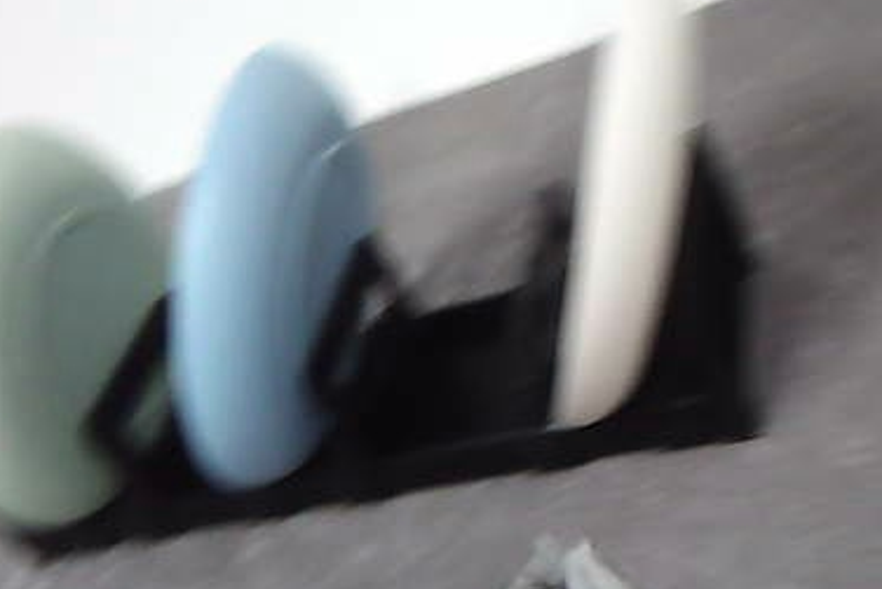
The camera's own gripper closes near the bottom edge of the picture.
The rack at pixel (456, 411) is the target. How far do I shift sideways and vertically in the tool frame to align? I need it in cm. 5.1 cm to the left, 12.8 cm down
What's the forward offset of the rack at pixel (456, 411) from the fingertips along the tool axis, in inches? ~13.8 in
